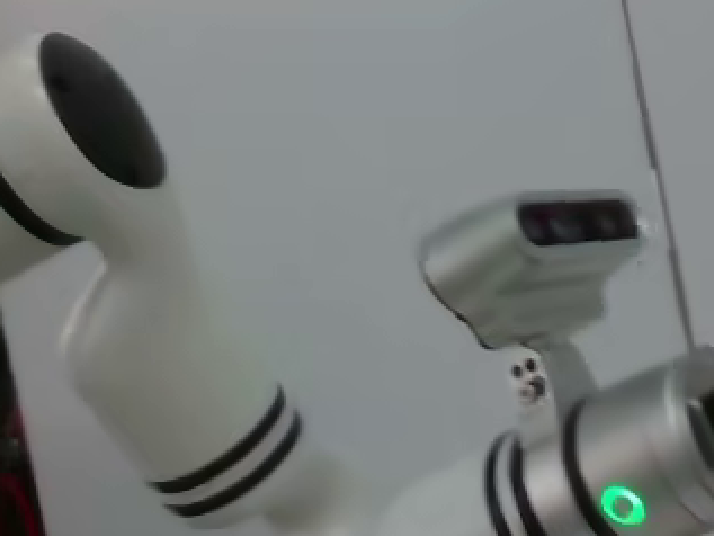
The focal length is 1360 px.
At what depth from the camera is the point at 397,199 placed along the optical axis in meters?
0.81

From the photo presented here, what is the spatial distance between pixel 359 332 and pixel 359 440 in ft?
0.21

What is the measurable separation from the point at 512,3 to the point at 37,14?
0.913ft

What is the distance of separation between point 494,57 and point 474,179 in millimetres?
73

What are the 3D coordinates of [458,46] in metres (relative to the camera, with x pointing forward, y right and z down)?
(0.799, 0.060, -0.131)

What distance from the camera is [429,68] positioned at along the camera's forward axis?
0.80 metres

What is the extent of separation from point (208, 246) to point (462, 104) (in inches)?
6.81

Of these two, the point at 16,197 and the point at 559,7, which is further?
the point at 559,7

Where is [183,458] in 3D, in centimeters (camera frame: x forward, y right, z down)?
(51.8, -6.4, 7.1)

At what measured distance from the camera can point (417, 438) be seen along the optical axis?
2.693ft

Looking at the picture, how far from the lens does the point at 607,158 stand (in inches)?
31.42

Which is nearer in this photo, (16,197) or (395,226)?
(16,197)

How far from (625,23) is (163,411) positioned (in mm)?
412

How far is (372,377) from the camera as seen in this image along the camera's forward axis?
0.82m

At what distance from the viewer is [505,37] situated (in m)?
0.80

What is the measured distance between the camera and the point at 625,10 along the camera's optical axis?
2.594 feet

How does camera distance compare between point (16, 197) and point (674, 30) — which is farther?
point (674, 30)

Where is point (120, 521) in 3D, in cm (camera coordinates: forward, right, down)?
(84.8, -14.2, 15.3)

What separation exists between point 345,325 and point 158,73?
185 millimetres

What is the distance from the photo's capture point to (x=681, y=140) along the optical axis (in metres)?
0.79

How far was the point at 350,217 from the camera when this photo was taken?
812mm
